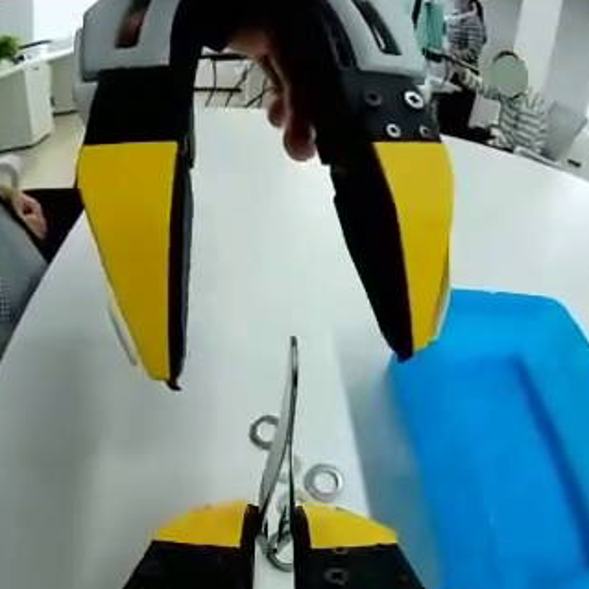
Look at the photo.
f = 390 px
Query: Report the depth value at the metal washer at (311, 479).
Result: 16.9 cm.
